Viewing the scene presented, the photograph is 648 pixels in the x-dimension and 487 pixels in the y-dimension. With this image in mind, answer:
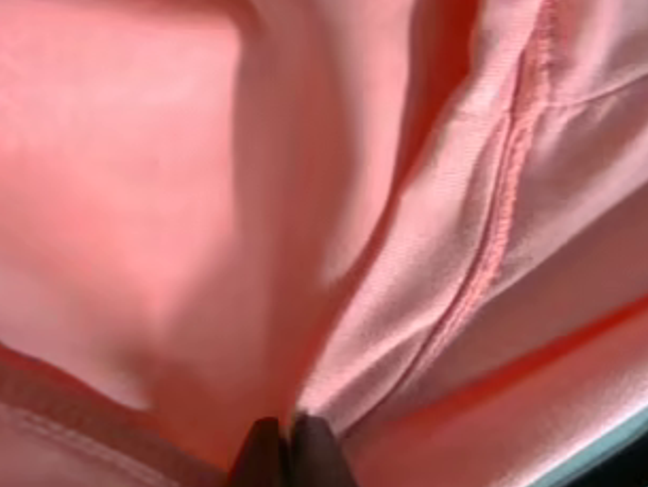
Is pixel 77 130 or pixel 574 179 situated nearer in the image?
pixel 77 130

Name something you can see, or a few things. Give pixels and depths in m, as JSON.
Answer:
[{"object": "pink cloth", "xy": [41, 145], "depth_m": 0.110}]

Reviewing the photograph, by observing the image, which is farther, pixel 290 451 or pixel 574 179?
pixel 574 179

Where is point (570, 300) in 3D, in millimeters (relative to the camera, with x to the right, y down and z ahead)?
(63, 15, 181)

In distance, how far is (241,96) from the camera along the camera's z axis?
11.9cm

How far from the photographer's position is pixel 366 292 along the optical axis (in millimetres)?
143

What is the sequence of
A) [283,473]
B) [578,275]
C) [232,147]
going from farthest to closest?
1. [578,275]
2. [232,147]
3. [283,473]

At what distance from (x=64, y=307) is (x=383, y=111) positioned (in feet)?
0.23

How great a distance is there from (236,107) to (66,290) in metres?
0.04

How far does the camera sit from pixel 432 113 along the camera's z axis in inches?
5.31

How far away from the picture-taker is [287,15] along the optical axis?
0.377 feet

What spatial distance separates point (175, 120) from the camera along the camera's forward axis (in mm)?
116

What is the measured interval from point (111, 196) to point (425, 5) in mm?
66

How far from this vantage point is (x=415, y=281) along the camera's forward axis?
15.0cm

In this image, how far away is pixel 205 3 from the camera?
4.25 inches

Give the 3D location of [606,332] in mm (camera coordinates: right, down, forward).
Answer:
(75, 23, 186)

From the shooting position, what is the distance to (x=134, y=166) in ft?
0.39
